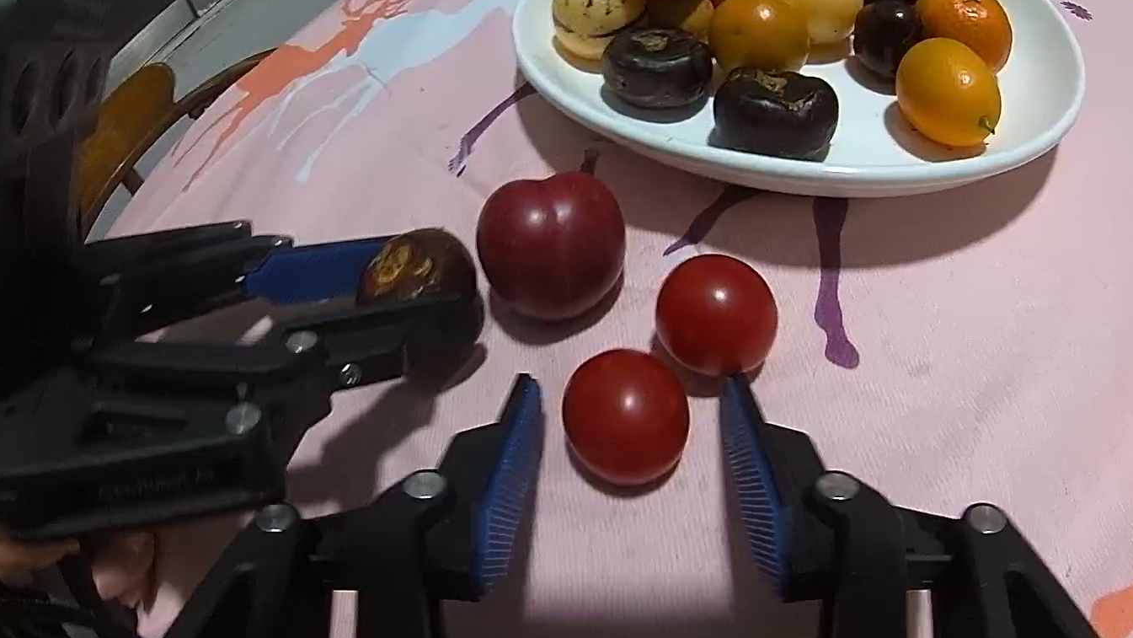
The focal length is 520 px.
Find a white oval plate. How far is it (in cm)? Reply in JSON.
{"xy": [1044, 104], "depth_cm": 14.1}
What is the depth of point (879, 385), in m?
0.122
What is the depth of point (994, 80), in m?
0.136
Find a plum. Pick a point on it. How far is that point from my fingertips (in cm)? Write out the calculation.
Where the fingertips would meet: at (638, 399), depth ≈ 12.9 cm
Plum: at (549, 248), depth ≈ 12.7 cm
Forward = object depth - fingertip depth = 12.7 - 12.9 = -0.2 cm
Right of the fingertips ≈ -2.2 cm
Down from the fingertips ≈ -3.9 cm
Distance = √(forward² + right² + down²) = √((-0.2)² + (-2.2)² + (-3.9)²) = 4.5 cm
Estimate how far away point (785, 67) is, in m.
0.171
